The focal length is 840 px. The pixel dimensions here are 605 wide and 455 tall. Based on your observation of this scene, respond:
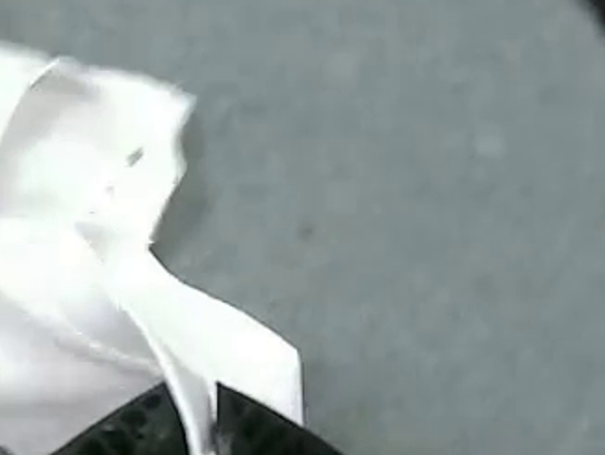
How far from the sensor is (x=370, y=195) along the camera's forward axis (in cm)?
36.2

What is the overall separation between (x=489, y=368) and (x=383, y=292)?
0.057 m

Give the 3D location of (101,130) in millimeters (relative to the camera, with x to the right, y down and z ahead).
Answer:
(-69, -33, 287)

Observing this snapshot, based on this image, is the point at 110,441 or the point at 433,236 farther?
the point at 433,236

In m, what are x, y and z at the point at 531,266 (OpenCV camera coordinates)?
(0.102, 0.018, 0.382)

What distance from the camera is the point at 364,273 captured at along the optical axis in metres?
0.350

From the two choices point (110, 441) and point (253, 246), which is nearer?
point (110, 441)

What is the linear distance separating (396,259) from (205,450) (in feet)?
0.780

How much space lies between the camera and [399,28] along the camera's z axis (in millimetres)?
393

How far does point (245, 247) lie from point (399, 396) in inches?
3.42

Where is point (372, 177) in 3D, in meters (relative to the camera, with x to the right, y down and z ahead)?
(0.030, -0.021, 0.365)

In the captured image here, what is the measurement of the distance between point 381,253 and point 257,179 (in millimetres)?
61

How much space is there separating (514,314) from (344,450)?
0.102m

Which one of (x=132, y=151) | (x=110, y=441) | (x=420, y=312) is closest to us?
(x=110, y=441)

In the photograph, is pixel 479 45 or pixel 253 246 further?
pixel 479 45

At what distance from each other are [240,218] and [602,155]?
0.617 feet

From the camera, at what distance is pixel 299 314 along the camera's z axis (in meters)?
0.334

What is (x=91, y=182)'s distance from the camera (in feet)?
0.915

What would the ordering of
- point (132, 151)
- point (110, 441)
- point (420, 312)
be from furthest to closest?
point (420, 312) > point (132, 151) > point (110, 441)

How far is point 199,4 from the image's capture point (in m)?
0.358

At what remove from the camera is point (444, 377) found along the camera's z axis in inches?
13.79

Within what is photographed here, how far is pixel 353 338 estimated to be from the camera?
1.116 feet

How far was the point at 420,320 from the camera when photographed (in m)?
0.354
